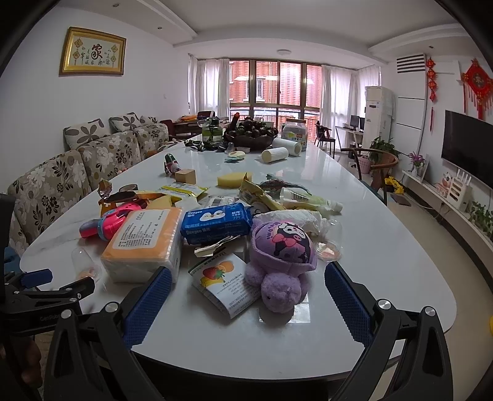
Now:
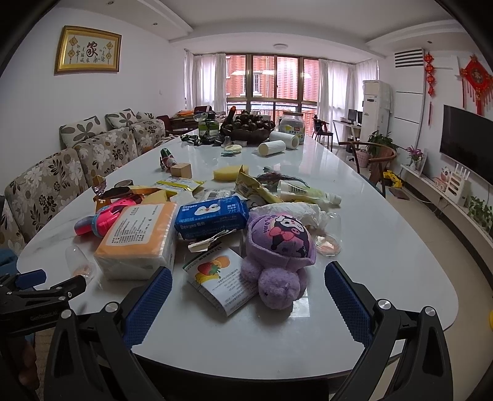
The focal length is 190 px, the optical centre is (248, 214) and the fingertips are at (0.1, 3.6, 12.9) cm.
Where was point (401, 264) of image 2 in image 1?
[400, 269]
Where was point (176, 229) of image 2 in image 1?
[182, 234]
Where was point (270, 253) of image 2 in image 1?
[273, 258]
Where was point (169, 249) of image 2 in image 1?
[175, 253]
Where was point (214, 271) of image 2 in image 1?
[219, 275]
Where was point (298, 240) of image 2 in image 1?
[300, 247]
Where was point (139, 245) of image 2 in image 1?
[145, 249]
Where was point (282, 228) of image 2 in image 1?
[284, 234]
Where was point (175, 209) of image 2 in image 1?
[181, 214]
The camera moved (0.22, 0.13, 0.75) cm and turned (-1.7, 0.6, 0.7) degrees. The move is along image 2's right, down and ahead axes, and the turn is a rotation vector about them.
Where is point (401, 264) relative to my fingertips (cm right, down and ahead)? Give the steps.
In image 1: (400, 269)
Lens distortion: too large to triangulate
Depth by eye ≈ 19.1 cm
Right of the camera ≈ 21.0 cm
Down from the camera ≈ 6.8 cm
Offset = (right, down, depth) - fingertips = (21.0, 6.8, 19.1) - (0.1, 3.6, 12.9) = (20.9, 3.2, 6.2) cm
Would the fingertips close on that exact spot? no
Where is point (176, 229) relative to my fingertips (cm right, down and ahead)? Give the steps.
In image 1: (182, 234)
Lens distortion: small
With the camera's turn undone = (182, 234) rotated by (1.7, -0.6, -0.7) degrees = (180, 229)
Disparity in x = 180 - 176 = 4 px, too small to triangulate
Depth by eye ≈ 20.7 cm
Right of the camera ≈ -8.3 cm
Down from the camera ≈ 1.6 cm
Offset = (right, down, depth) - fingertips = (-8.3, 1.6, 20.7) - (0.1, 3.6, 12.9) = (-8.4, -2.0, 7.8) cm
Would the fingertips close on that exact spot? no
